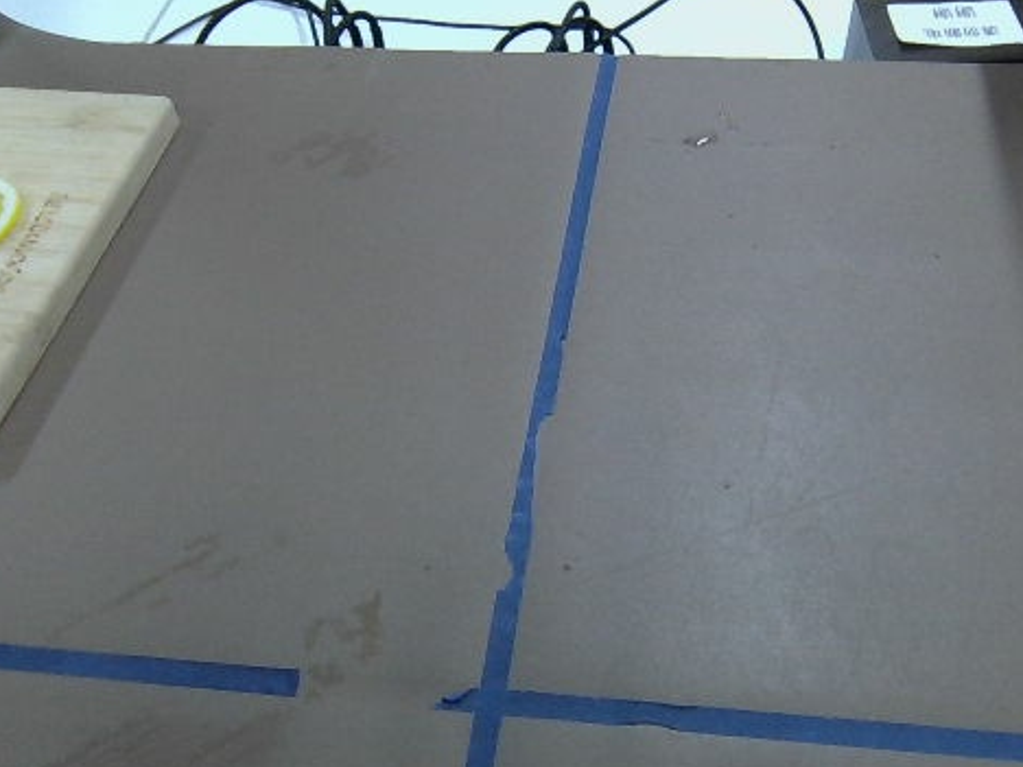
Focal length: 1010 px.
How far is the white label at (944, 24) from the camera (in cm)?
63.6
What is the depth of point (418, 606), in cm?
38.5
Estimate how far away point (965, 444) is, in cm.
41.7
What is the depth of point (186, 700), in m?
0.37
